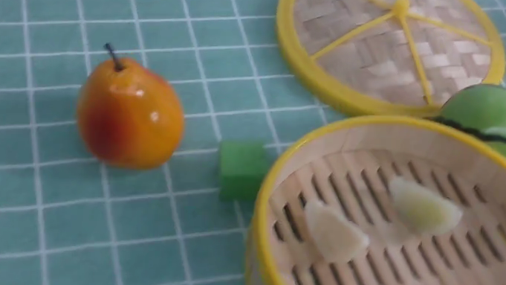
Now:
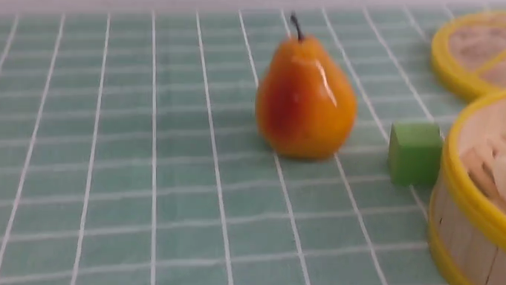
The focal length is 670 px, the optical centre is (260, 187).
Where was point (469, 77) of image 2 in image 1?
[308, 62]
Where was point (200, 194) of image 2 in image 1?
[19, 215]
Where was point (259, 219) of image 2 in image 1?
[81, 249]
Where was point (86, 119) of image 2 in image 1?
out of view
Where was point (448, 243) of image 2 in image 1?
out of view
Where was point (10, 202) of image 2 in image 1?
out of view
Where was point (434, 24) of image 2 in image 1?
out of view
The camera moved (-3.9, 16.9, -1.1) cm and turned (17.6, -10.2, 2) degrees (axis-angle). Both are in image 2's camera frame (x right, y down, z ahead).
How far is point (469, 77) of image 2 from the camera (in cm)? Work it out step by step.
In image 1: (308, 62)
Lens distortion: small
Corrected for the turn = (308, 62) rotated by (-17.6, 10.2, -2) degrees = (430, 266)
Parallax in y = 266 − 77 = 189 px
Pixels from centre = 266 − 187 = 79 px
Depth = (focal length × move down − pixels from centre × move ahead) ÷ parallax = (670 × 16.9 − 79 × (-1.1)) ÷ 189 = (11323 − (-86.9)) ÷ 189 = 11409.9 ÷ 189 = 60.4 cm
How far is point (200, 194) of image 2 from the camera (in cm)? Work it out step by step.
In image 1: (19, 215)
Lens distortion: small
Corrected for the turn = (19, 215) rotated by (-17.6, 10.2, -2) degrees = (142, 431)
Parallax in y = 431 − 194 = 237 px
Pixels from centre = 431 − 187 = 244 px
Depth = (focal length × move down − pixels from centre × move ahead) ÷ parallax = (670 × 16.9 − 244 × (-1.1)) ÷ 237 = (11323 − (-268.4)) ÷ 237 = 11591.4 ÷ 237 = 48.9 cm
